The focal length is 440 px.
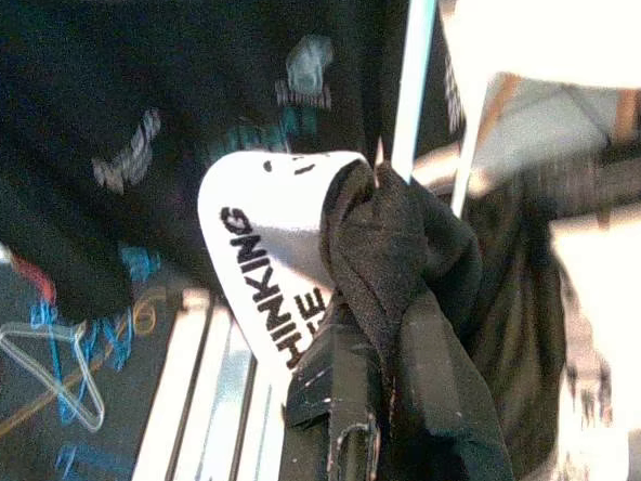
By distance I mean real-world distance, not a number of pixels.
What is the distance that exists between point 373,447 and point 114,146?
15.29 inches

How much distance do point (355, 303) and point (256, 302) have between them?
2.22 inches

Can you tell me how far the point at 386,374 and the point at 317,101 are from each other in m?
0.400

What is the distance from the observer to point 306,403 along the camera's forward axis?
0.066m

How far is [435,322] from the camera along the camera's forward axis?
2.89 inches

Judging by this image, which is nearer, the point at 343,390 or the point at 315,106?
the point at 343,390

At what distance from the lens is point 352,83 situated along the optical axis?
429mm

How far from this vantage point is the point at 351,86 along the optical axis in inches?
16.94

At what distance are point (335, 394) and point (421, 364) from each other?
0.014 m

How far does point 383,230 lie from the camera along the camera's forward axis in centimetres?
8.7

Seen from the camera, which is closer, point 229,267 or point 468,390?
point 468,390

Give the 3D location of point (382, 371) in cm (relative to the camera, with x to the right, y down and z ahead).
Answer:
(1.0, 2.1, 6.9)

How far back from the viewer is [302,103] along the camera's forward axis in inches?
17.12

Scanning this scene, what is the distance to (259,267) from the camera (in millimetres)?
124

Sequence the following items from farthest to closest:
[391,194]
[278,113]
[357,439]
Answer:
[278,113] → [391,194] → [357,439]

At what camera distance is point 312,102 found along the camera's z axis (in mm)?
436

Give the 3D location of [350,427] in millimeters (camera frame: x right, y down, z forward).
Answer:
(4, 26, 61)
